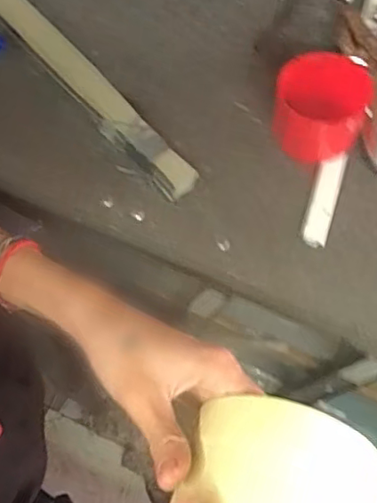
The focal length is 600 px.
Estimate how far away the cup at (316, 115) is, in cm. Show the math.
Endpoints: (318, 51), (318, 164)
Actual span ≈ 8.6 cm
Apparent span = 164 − 51 = 113 px
Depth = focal length × actual span / apparent span = 600 × 8.6 / 113 = 45.7 cm
